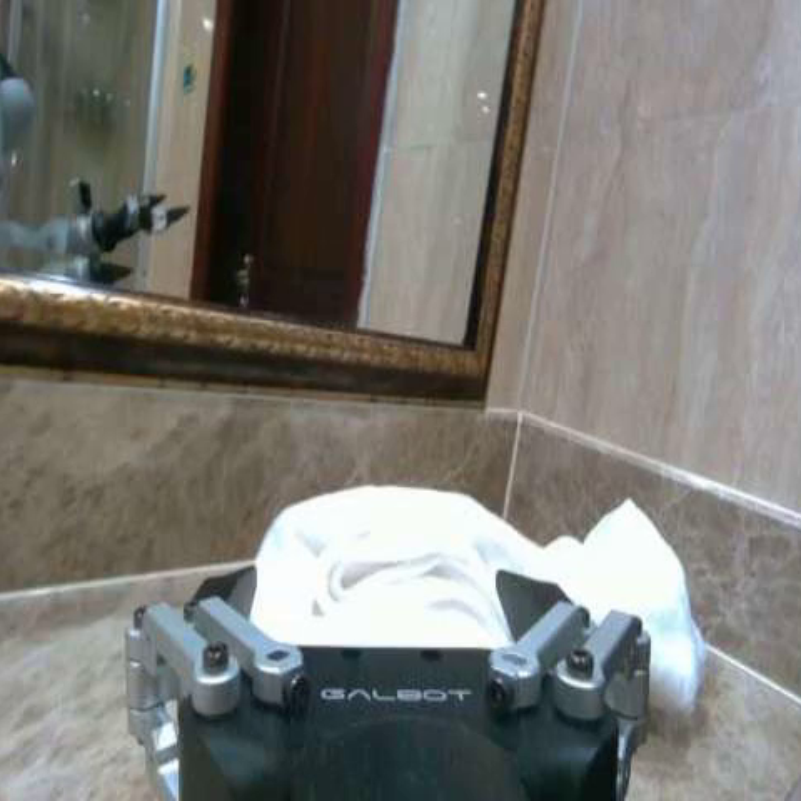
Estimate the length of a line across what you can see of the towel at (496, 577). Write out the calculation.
Real span ≈ 33.1 cm
Opposite edges: (263, 536), (692, 613)
Span in the image = √((692 - 263)² + (613 - 536)²) = 436 px
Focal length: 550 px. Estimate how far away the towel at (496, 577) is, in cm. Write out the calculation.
Depth = focal length · real span / span in the image = 550 · 33.1 / 436 = 41.8 cm
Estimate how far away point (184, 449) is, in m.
0.45
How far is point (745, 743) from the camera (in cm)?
41.2
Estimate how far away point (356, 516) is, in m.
0.40
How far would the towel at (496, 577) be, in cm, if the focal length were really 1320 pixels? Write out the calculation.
Depth = focal length · real span / span in the image = 1320 · 33.1 / 436 = 100.2 cm
